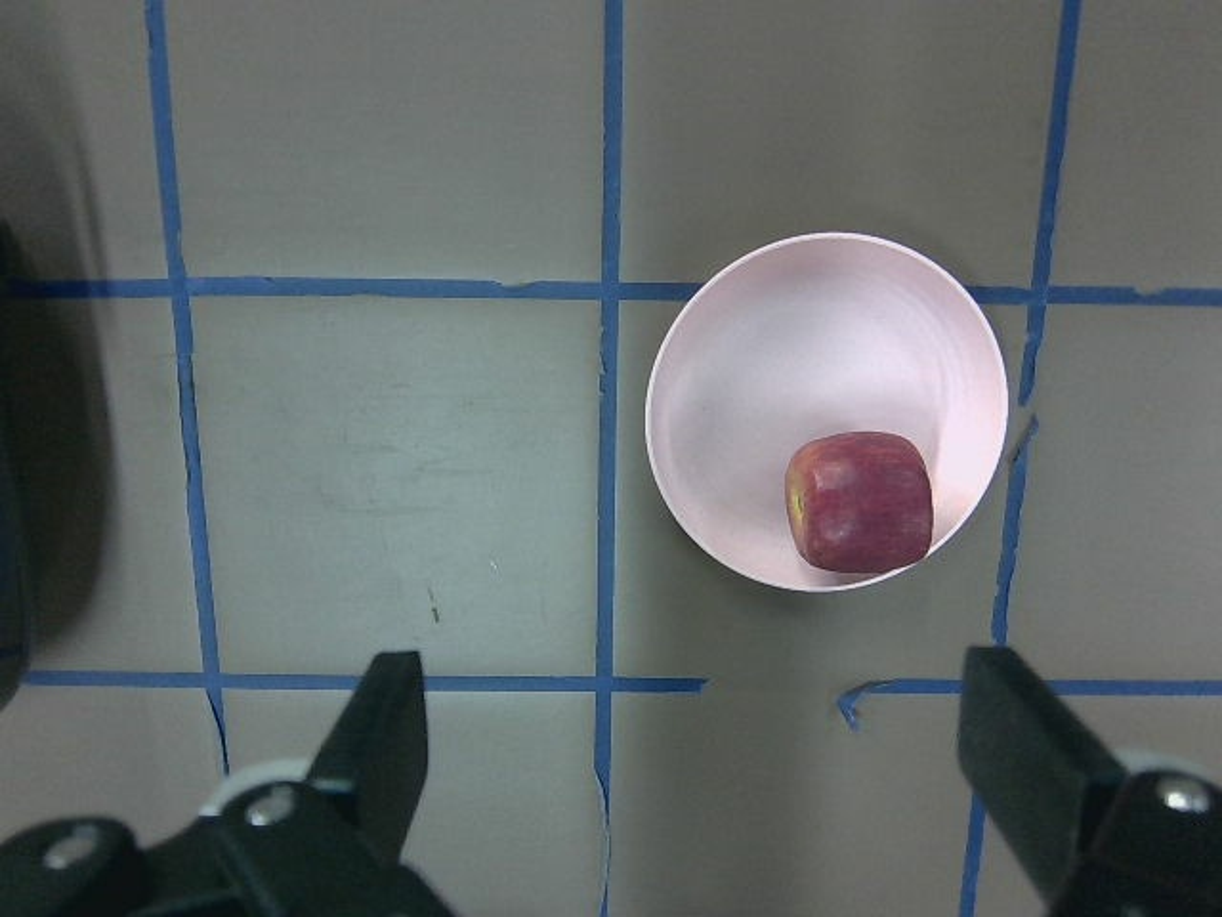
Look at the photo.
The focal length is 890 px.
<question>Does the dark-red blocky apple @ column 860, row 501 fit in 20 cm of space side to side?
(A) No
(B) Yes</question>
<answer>(B) Yes</answer>
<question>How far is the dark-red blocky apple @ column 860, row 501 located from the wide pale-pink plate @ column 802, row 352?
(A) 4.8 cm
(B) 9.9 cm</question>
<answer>(B) 9.9 cm</answer>
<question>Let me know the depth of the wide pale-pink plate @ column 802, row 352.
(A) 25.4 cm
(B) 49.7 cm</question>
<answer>(B) 49.7 cm</answer>
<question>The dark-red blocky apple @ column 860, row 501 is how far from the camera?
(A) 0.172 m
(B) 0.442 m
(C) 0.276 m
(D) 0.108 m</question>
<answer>(B) 0.442 m</answer>
